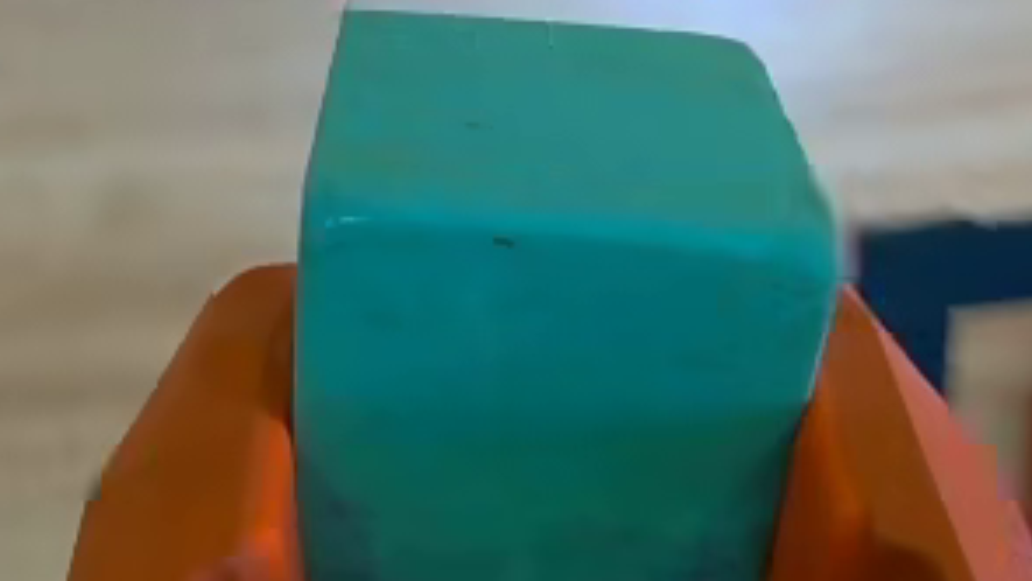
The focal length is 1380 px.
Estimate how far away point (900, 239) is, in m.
0.249
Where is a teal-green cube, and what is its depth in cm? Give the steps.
Location: (571, 253)
Edges: (299, 305), (820, 340)
Span in the image = sqrt((820 - 299)^2 + (340 - 305)^2) = 522 px
True span ≈ 3.9 cm
Depth = focal length * true span / span in the image = 1380 * 3.9 / 522 = 10.3 cm
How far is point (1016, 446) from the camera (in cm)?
27.0
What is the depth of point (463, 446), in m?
0.109
